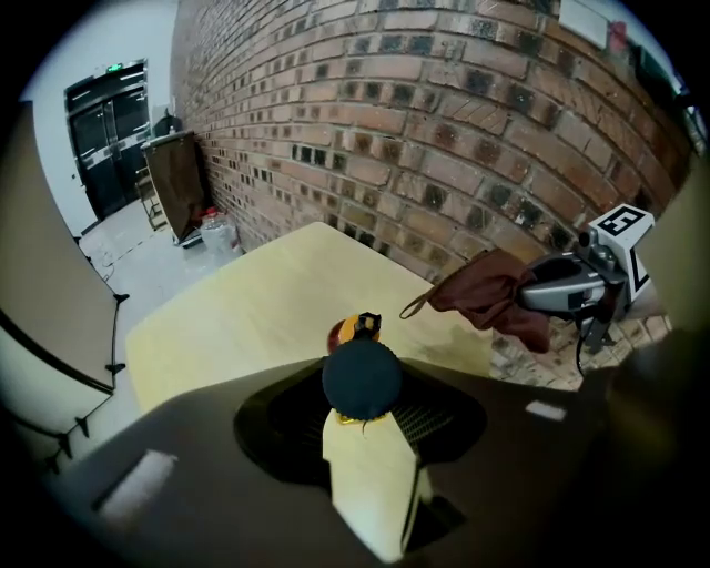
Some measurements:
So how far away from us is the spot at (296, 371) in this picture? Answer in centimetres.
Measured from the camera, the spot at (296, 371) is 8 centimetres away.
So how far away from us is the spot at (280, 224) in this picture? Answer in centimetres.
Measured from the camera, the spot at (280, 224) is 73 centimetres away.
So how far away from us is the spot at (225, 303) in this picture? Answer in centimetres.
Measured from the camera, the spot at (225, 303) is 28 centimetres away.
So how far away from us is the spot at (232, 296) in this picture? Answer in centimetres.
Measured from the camera, the spot at (232, 296) is 29 centimetres away.
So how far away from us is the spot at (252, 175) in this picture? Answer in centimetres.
Measured from the camera, the spot at (252, 175) is 67 centimetres away.
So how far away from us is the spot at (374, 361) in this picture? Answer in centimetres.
Measured from the camera, the spot at (374, 361) is 8 centimetres away.
